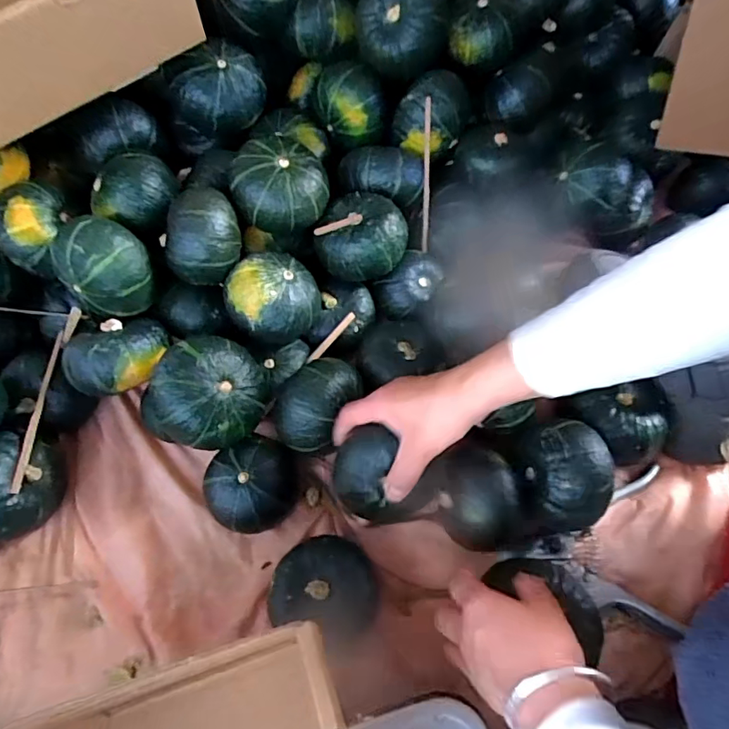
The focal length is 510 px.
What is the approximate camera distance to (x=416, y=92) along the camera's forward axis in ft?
1.78

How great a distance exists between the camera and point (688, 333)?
30.4 centimetres

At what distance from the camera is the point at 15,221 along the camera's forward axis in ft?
1.56

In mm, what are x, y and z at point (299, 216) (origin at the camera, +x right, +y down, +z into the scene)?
(-64, -144, 494)

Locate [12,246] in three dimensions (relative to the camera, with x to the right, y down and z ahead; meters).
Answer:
(-0.334, -0.112, 0.480)

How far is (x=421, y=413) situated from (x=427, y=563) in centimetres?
17.1

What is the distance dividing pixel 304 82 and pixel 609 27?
42.1 cm

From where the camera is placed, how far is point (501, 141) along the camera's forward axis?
576 millimetres

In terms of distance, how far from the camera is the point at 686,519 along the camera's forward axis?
47.6cm

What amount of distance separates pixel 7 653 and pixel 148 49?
0.54 meters

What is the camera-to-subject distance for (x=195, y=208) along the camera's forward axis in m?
0.46

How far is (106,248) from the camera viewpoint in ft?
1.45

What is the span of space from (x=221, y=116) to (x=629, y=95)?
513mm

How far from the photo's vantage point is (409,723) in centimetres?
33.6

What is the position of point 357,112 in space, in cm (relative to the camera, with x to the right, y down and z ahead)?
(-0.7, -27.2, 54.6)

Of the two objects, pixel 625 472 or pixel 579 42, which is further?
pixel 579 42

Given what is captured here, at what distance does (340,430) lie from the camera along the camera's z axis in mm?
450

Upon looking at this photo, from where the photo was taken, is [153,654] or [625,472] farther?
[625,472]

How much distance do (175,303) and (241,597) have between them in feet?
0.94

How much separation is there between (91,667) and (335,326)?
37.4 centimetres

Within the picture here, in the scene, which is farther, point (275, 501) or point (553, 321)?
point (275, 501)

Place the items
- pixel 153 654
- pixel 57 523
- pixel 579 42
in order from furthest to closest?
pixel 579 42 → pixel 57 523 → pixel 153 654

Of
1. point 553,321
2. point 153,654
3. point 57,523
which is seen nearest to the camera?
point 553,321
